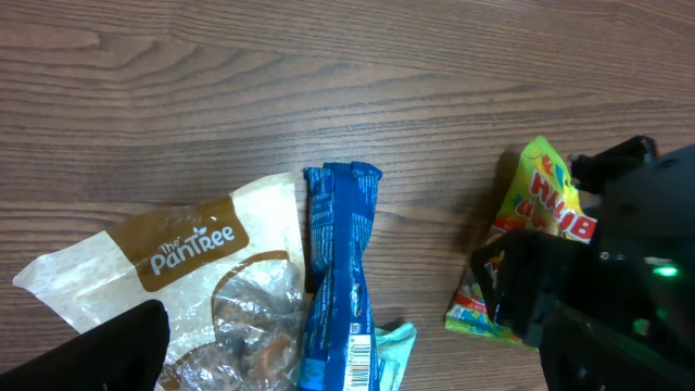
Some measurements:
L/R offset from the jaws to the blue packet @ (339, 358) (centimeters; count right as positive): -0.5
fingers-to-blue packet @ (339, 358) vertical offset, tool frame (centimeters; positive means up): -10.8
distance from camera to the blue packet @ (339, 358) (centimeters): 21.2
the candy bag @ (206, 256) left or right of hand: left
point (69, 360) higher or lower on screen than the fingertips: lower
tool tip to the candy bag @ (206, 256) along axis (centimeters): 11.5
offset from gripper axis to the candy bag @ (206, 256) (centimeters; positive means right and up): -9.1, -6.2
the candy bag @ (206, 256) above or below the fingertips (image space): above
